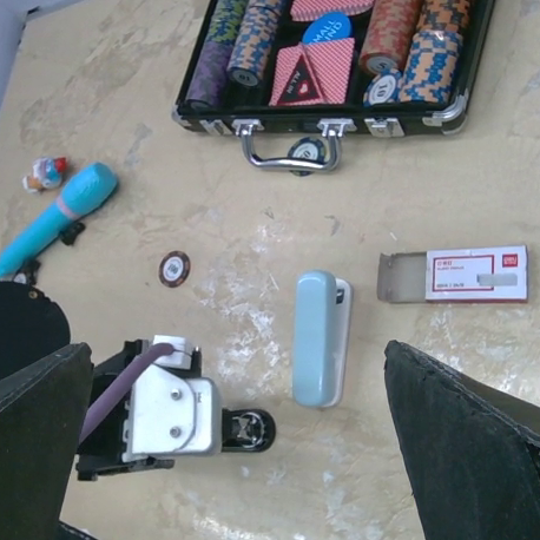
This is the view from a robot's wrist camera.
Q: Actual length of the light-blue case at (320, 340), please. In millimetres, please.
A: around 104 millimetres
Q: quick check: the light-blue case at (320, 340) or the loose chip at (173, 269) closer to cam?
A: the light-blue case
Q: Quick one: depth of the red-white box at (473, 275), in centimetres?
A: around 37.3 centimetres
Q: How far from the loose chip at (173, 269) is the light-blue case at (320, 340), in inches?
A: around 8.3 inches
